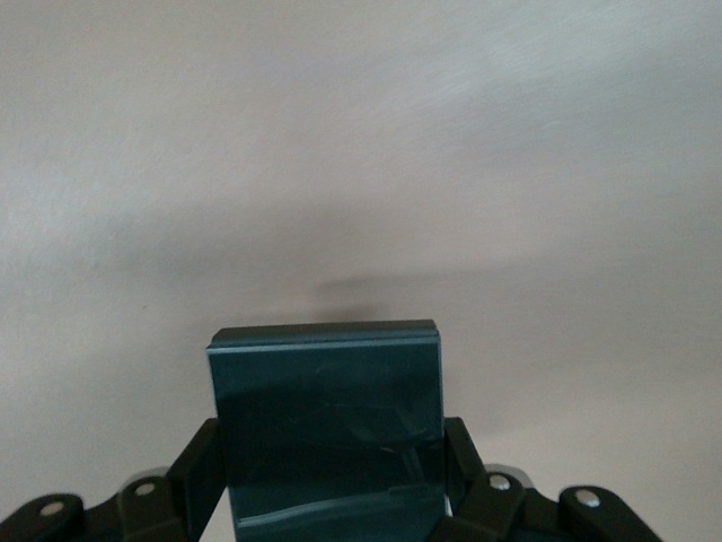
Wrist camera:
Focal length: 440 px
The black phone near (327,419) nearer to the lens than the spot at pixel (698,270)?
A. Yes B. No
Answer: A
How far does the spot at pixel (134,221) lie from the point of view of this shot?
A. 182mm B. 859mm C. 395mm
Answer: A
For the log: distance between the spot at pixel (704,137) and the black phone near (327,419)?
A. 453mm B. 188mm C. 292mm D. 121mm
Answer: B
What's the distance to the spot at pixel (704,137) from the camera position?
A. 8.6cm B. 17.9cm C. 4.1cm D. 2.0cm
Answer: B
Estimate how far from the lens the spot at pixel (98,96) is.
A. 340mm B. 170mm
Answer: B
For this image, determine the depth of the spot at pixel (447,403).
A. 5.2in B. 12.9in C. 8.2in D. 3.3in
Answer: C
